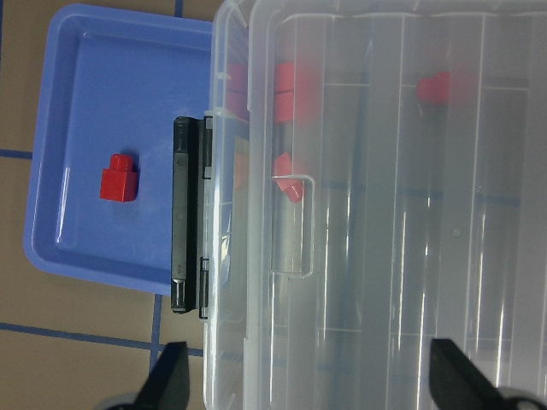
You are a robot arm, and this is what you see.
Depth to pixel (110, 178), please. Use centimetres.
About 47.6 centimetres
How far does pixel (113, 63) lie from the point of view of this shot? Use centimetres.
About 49.6 centimetres
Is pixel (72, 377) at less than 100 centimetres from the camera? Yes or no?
Yes
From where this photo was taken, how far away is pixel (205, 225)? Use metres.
About 0.341 metres
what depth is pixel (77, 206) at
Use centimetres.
About 51.4 centimetres
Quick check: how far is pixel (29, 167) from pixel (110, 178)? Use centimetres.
About 12.9 centimetres
